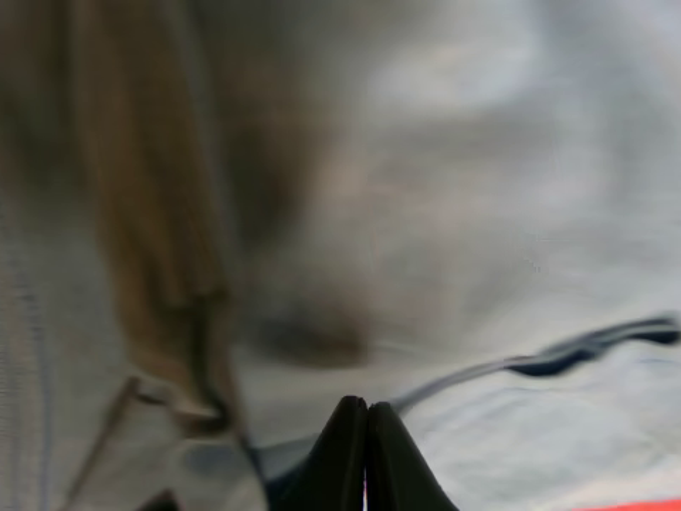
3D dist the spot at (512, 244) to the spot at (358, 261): 3.8 centimetres
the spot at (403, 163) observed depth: 9.9 centimetres
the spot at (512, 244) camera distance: 11.0 centimetres
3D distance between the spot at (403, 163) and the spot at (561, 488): 12.1 centimetres
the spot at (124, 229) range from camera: 9.7 centimetres
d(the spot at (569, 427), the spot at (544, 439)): 0.9 centimetres
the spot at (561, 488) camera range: 14.4 centimetres
